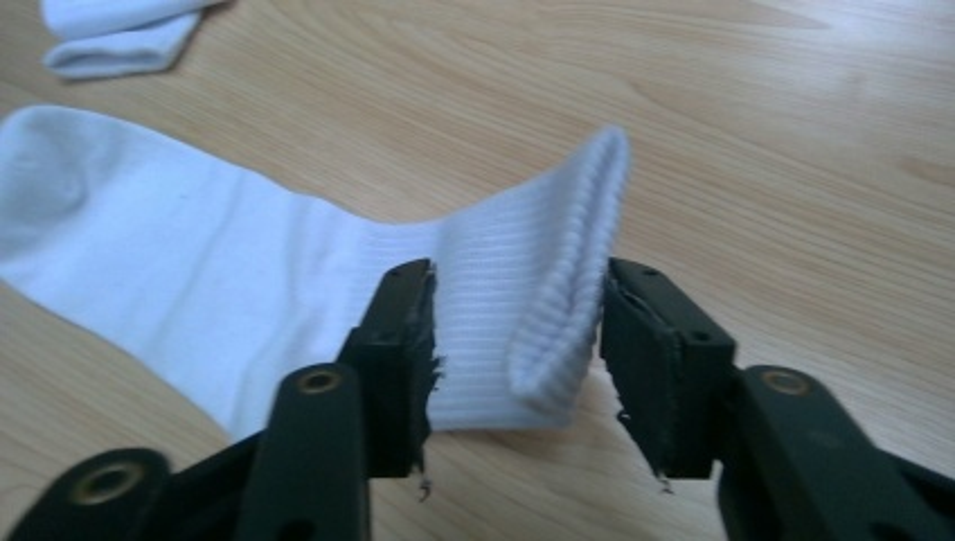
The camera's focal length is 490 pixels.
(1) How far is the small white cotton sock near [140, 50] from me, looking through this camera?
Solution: Estimated at 23.5 centimeters.
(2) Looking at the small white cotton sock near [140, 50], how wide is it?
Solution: I'd put it at 2.1 centimeters.
